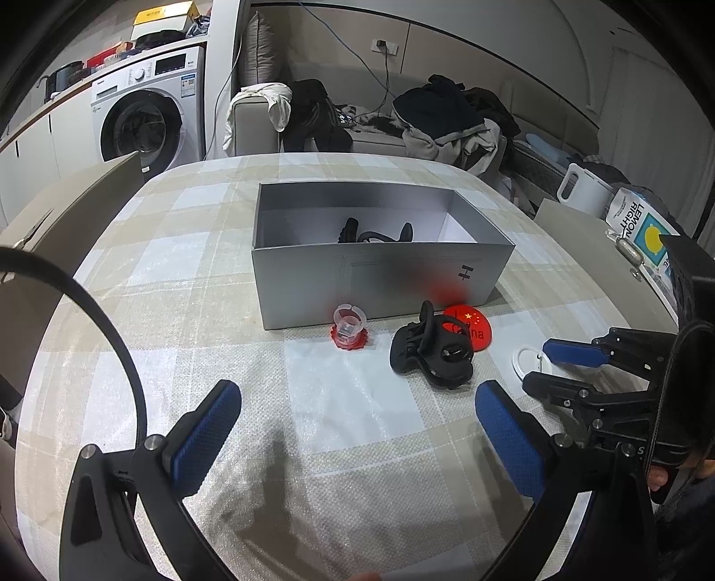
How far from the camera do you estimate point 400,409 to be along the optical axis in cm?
14.9

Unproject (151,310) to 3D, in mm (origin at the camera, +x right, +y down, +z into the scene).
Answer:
(-159, 4, 169)

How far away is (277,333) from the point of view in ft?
0.574

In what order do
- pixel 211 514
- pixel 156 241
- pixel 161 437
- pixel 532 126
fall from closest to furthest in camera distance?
1. pixel 161 437
2. pixel 211 514
3. pixel 156 241
4. pixel 532 126

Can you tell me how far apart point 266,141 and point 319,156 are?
24.02 inches

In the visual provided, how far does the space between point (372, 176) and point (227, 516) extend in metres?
0.452

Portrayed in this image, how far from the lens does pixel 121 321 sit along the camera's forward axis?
0.509 ft

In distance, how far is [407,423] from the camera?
143 mm

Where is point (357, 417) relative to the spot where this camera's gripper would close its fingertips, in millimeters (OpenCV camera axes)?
(0, 26, 12)

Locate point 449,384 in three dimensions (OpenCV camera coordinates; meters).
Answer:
(0.055, 0.047, 0.155)

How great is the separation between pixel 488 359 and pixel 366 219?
0.517 ft

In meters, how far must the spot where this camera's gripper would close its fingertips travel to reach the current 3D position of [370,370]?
0.036

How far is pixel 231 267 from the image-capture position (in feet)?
0.706

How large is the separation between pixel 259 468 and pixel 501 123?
163.1 centimetres

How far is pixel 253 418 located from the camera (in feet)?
0.433

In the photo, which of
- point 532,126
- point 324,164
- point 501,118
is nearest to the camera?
point 324,164

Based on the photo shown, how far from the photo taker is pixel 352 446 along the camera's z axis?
0.130m

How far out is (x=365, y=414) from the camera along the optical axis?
0.473 feet

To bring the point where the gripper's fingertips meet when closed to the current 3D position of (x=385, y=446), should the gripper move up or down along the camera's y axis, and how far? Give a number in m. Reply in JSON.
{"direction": "down", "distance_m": 0.040}

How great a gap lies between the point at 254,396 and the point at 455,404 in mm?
119

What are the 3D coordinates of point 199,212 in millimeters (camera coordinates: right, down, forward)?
(-190, -111, 277)

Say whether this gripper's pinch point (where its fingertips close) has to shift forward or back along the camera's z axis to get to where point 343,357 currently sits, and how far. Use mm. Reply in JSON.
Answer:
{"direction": "forward", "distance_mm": 39}

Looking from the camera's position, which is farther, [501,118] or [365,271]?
[501,118]

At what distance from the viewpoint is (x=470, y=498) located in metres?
0.112

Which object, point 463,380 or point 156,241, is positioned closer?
point 463,380

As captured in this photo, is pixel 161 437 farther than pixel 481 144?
No

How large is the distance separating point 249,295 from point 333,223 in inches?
3.83
